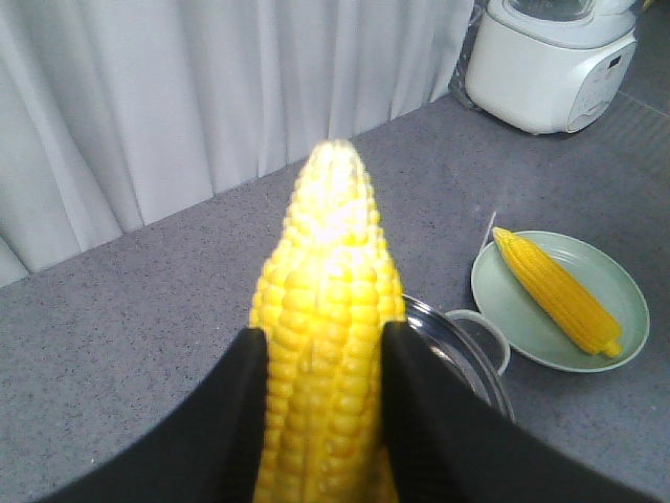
What is the Euclidean distance between the point at <164, 99> and the white appliance near <550, 58>? Answer in cm.
About 53.2 centimetres.
Determine whether the point at <102, 158> is positioned at a distance of less than 35 centimetres from the camera.
No.
Need depth of the white appliance near <550, 58> from the camera. Answer in cm.
About 73.5 centimetres.
distance camera the point at <128, 82>
Answer in cm.
About 55.8 centimetres.
